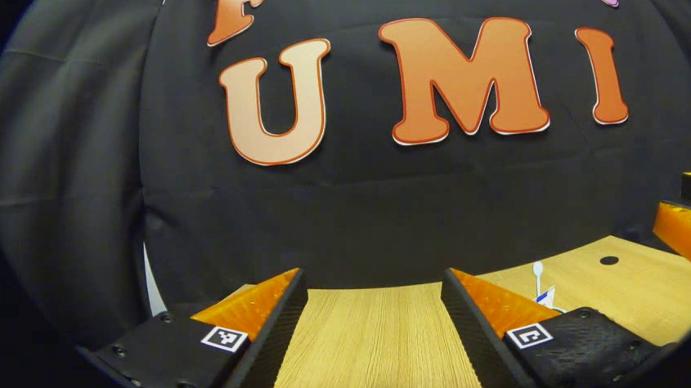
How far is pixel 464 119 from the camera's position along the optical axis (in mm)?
336

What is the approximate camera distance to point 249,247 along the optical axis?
0.43 m

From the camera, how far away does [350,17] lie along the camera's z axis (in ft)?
1.04

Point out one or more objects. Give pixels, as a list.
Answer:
- toothbrush (538, 271)
- desktop (373, 350)

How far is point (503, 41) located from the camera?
293 millimetres

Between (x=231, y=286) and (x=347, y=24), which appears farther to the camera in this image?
(x=231, y=286)

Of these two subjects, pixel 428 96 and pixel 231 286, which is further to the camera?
pixel 231 286

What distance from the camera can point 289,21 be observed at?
1.087 ft

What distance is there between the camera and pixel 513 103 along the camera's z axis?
317 mm

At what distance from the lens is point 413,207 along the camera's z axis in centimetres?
38.3

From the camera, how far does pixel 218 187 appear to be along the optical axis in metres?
0.42

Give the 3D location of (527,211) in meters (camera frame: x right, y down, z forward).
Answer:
(0.301, 0.045, 0.360)

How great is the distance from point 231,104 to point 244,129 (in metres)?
0.06

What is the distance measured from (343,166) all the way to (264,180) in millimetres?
132

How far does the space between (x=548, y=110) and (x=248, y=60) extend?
512 millimetres

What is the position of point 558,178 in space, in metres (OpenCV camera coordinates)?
(0.361, -0.016, 0.339)

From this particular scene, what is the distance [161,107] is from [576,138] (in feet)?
2.58
